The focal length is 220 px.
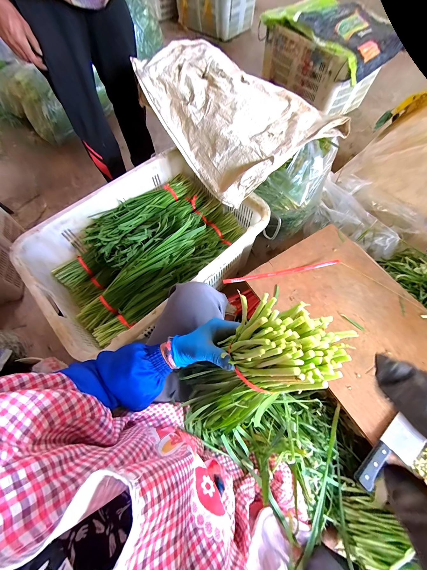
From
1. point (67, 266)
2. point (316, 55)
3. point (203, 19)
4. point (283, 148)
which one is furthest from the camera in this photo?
point (203, 19)

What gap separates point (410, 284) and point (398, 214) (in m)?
0.31

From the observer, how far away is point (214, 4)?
1594 mm

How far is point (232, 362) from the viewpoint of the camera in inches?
11.09

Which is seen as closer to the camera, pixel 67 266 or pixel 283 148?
pixel 283 148

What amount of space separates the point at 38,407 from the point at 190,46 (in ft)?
3.20

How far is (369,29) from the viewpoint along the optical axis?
42.14 inches

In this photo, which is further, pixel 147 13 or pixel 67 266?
pixel 147 13

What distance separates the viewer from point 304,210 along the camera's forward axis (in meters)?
0.79

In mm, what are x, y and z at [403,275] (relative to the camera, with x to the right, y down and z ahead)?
(648, -32, 742)

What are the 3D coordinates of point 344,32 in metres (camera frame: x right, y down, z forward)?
(0.650, -1.248, 1.078)

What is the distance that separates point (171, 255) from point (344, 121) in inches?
24.44

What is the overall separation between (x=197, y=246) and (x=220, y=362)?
0.46 metres

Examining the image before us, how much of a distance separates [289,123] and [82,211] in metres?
0.69

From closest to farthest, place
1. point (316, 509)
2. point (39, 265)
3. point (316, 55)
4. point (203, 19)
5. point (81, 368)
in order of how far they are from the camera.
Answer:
point (81, 368) → point (316, 509) → point (39, 265) → point (316, 55) → point (203, 19)

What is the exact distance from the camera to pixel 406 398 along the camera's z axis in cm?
9.8

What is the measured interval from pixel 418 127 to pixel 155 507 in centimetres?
122.2

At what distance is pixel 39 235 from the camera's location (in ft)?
2.12

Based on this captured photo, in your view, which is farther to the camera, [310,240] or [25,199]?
[25,199]

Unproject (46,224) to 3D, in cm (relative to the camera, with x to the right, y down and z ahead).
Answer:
(-50.3, -18.1, 65.5)

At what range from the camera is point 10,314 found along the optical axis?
34.54 inches

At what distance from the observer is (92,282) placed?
771 mm

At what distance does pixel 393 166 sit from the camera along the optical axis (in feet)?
2.74
